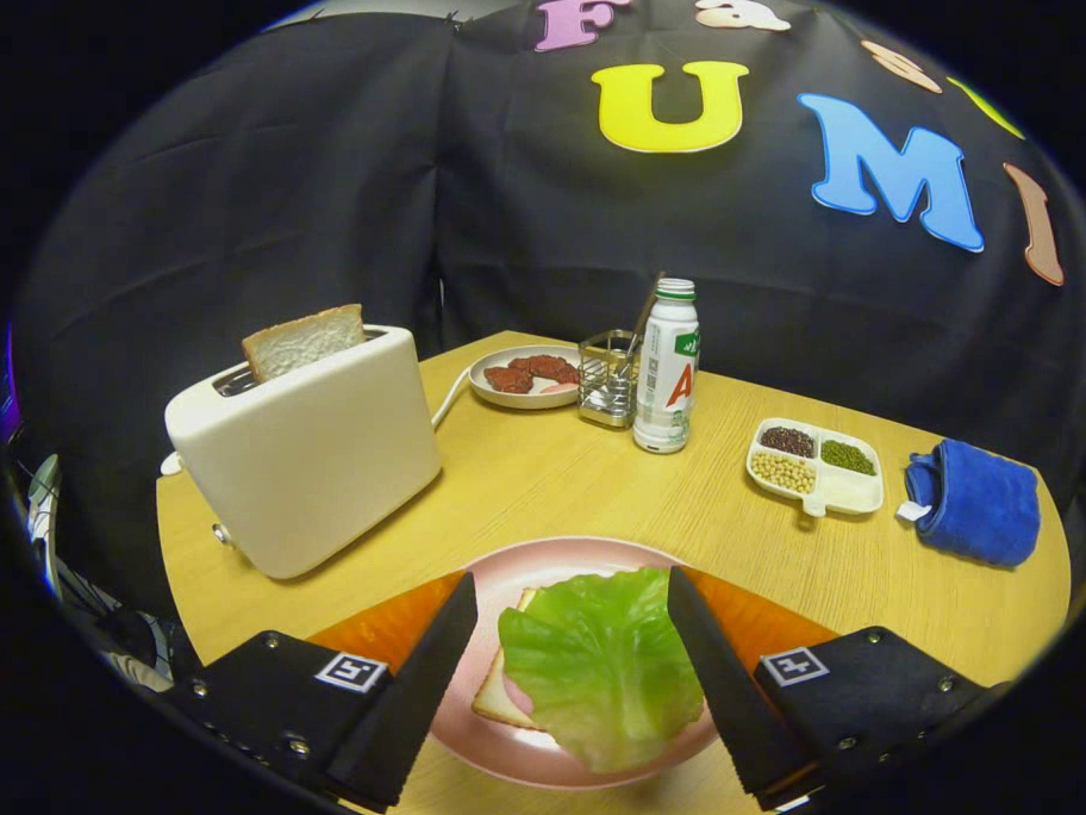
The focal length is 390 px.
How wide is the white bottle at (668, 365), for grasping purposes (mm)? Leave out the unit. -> 57
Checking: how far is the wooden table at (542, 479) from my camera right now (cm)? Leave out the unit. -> 37.9
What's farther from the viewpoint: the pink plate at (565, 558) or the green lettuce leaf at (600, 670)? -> pink plate
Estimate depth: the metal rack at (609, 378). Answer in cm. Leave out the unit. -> 45.0
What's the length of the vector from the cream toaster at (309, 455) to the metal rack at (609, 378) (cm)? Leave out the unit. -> 32.9
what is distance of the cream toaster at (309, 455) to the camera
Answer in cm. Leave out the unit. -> 23.1
